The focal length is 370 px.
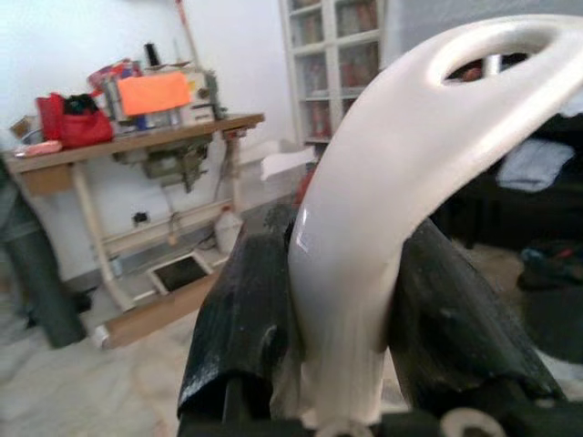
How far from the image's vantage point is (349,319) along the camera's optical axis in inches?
2.59

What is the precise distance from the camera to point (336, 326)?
2.63 inches

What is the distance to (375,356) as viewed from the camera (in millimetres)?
74

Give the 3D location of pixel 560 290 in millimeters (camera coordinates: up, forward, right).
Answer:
(-188, 901, 668)

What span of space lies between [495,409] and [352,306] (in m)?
0.03

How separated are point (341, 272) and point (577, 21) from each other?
2.51 inches

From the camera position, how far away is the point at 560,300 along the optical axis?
90.9 centimetres

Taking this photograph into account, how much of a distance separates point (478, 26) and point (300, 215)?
0.158 ft

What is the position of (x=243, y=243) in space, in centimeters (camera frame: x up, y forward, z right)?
(-0.6, 7.2, -0.9)

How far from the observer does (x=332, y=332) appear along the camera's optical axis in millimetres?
68

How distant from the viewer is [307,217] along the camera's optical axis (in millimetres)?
67

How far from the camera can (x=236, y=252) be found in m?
0.07

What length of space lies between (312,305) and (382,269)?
1.4cm

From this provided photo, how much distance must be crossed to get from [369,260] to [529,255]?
1131mm

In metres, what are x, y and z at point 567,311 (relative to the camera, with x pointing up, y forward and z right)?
(-0.241, 0.909, 0.689)

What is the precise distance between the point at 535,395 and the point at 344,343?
0.110ft

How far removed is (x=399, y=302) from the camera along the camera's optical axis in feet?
0.22

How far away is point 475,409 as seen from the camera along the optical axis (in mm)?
67
